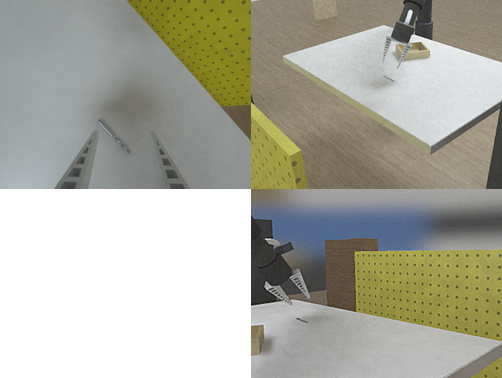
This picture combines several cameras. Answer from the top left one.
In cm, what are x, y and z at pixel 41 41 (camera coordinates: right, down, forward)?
(-10.2, -6.4, 16.5)

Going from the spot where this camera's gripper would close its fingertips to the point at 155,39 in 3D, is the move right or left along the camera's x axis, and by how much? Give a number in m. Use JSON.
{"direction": "right", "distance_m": 0.052}

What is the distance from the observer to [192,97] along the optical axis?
24.0 cm

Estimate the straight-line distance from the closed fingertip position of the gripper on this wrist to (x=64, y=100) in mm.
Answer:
87

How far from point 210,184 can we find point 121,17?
307mm

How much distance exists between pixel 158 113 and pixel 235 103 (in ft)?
2.169

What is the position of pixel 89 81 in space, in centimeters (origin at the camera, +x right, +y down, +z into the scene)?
(-4.7, -1.7, 17.9)

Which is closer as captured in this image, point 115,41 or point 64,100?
point 64,100

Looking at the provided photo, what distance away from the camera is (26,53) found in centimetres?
15.7

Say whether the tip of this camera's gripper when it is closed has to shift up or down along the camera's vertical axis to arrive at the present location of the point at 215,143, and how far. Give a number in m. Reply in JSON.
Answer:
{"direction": "down", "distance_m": 0.050}

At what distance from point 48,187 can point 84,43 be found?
174 mm

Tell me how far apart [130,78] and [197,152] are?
16.6 cm

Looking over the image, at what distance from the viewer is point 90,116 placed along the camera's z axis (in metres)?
0.173

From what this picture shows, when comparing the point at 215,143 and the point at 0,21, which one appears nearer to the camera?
the point at 0,21

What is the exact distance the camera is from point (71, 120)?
0.164 metres

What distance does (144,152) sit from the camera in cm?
19.2

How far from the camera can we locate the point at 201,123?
0.784 ft

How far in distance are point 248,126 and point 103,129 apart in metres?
1.703

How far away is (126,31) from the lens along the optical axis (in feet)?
0.689

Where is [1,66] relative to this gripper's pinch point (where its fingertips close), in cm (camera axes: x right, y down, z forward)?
(-13.3, -6.9, 1.7)

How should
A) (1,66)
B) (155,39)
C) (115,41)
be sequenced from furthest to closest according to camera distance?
(155,39), (115,41), (1,66)

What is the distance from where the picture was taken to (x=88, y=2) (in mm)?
194

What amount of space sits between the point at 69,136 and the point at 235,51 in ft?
1.990

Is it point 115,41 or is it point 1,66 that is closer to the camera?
point 1,66

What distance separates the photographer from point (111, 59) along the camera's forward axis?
0.637 ft

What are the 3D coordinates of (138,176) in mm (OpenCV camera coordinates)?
(18, 111, 184)

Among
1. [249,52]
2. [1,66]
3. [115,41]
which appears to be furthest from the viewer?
[249,52]
